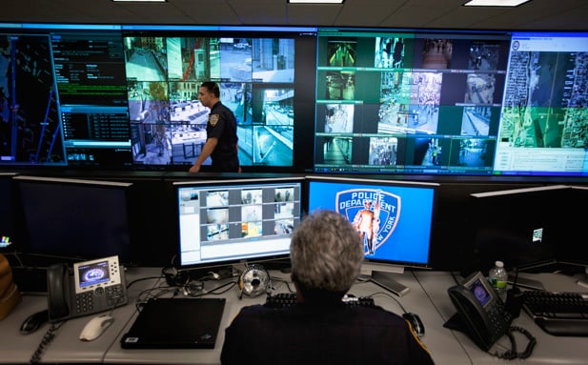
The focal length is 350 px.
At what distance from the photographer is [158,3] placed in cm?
306

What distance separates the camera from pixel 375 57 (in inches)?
155

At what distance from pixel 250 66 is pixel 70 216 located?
291 cm

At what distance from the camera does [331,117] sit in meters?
4.05

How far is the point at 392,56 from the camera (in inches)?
156

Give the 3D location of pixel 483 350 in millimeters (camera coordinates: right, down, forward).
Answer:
(644, 570, 1175)

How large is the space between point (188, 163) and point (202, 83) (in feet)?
3.14

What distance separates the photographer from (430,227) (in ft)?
4.96

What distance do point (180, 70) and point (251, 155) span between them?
126cm

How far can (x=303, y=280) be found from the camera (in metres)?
0.86

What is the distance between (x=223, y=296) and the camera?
148 centimetres

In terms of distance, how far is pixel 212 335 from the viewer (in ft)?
3.93

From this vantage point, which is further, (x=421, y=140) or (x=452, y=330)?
(x=421, y=140)

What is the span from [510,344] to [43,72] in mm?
4919

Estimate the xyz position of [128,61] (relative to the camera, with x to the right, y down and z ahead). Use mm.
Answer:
(-1891, -1381, 3943)

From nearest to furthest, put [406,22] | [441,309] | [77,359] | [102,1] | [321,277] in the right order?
[321,277], [77,359], [441,309], [102,1], [406,22]

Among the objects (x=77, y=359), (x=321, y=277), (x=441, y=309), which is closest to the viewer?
(x=321, y=277)

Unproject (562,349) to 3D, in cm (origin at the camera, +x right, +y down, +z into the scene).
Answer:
(93, 58, 119)

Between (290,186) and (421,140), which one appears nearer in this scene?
(290,186)

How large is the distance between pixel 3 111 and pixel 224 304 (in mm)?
4310

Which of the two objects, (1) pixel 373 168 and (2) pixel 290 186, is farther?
(1) pixel 373 168

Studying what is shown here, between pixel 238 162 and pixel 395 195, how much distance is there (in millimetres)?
2749

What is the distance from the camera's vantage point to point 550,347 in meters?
1.20
